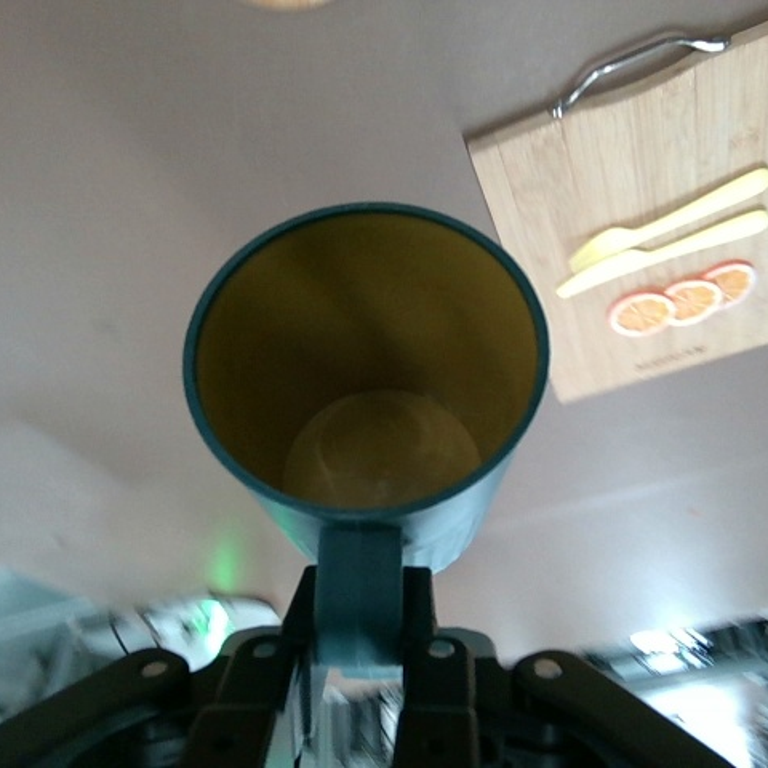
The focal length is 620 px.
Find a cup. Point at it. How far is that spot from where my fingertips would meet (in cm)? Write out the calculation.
Where the fingertips would meet: at (366, 625), depth ≈ 16.4 cm
Cup: at (368, 368), depth ≈ 21.0 cm
Ahead = object depth - fingertip depth = 21.0 - 16.4 = 4.6 cm
Right of the fingertips ≈ -0.2 cm
Down from the fingertips ≈ -7.0 cm
Distance = √(ahead² + right² + down²) = √(4.6² + (-0.2)² + (-7.0)²) = 8.4 cm
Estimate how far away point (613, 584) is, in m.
1.175
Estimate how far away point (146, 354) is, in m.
0.594
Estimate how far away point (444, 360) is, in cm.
19.9
